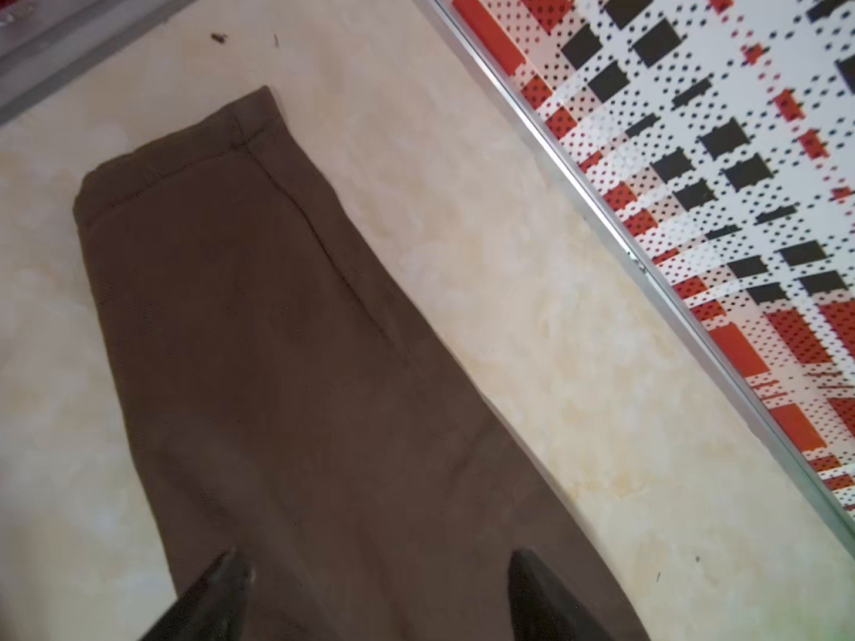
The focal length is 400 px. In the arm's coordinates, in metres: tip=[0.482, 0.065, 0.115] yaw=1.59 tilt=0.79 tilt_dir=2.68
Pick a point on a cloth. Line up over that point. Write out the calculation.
Cloth: at (324, 448)
Spot straight below the gripper: (285, 510)
Offset right in the picture ≈ 0.016 m
Offset up in the picture ≈ 0.026 m
Picture right, in the arm's axes = (cos(yaw), sin(yaw)) = (cos(1.59), sin(1.59)) = (-0.019, 1.000)
Picture up, in the arm's axes = (-sin(yaw), cos(yaw)) = (-1.000, -0.019)
Move = offset right × picture right + offset up × picture up = 0.016 × (-0.019, 1.000) + 0.026 × (-1.000, -0.019) = (-0.026, 0.016) m
New position = tip + move = (0.482, 0.065) + (-0.026, 0.016) = (0.456, 0.081) m
Length of the move = √((-0.026)² + 0.016²) = 0.031 m
Lined up before the move (within 0.02 m)? 0.031 ≥ 0.02, so no
